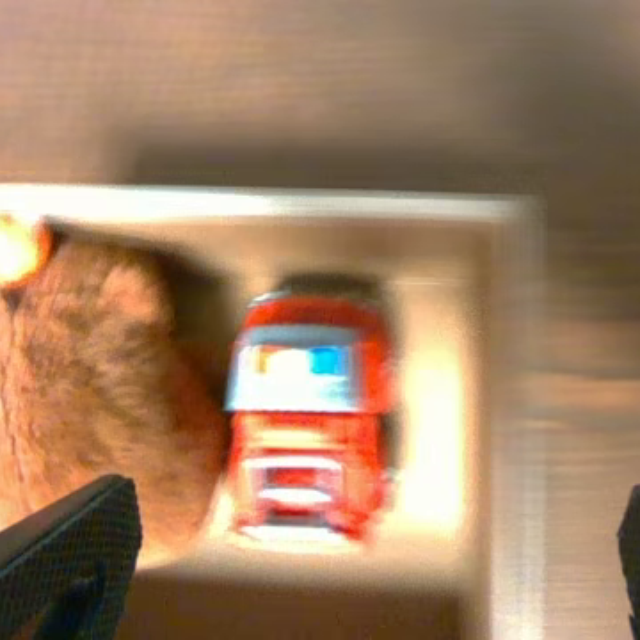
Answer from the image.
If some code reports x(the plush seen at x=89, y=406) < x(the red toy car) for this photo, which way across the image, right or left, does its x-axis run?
right
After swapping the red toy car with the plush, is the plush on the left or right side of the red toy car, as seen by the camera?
right
